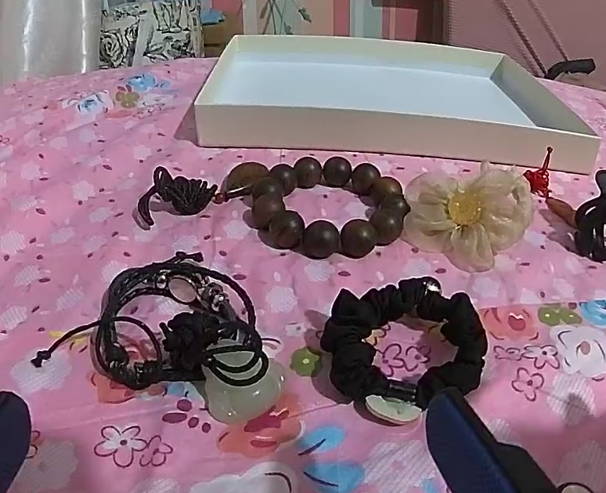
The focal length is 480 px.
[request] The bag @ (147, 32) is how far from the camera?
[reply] 31.8 in.
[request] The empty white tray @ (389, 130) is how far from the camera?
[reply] 13.7 in.
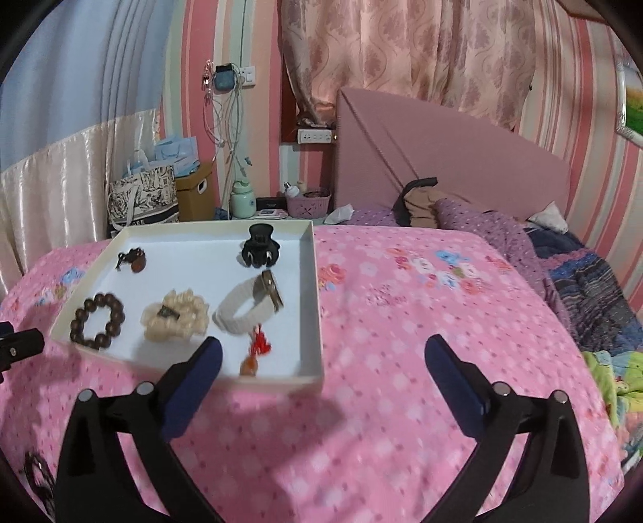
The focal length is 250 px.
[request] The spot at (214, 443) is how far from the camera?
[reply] 5.8 in.
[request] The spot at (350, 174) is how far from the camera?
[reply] 38.4 in.
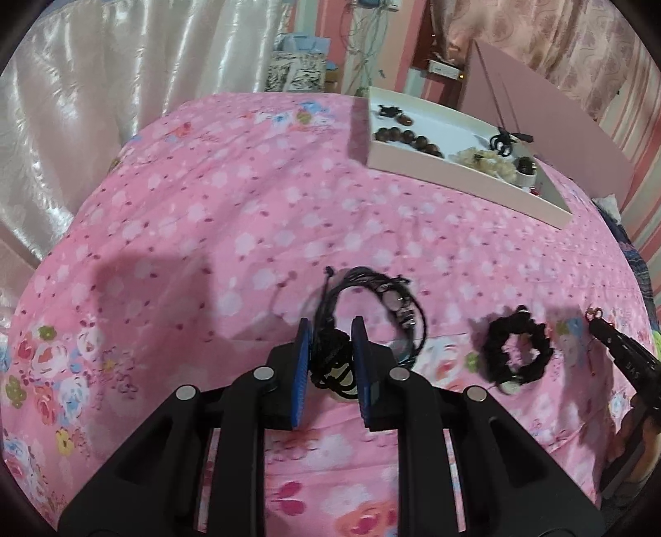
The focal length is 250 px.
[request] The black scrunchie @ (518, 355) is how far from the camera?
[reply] 6.0 in.
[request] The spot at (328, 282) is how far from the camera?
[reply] 6.9 in.
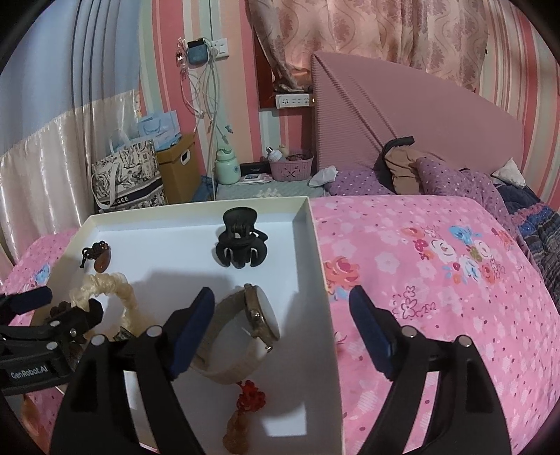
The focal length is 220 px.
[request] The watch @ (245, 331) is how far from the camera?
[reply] 6.3 in.
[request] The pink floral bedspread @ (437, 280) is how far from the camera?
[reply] 6.6 in.
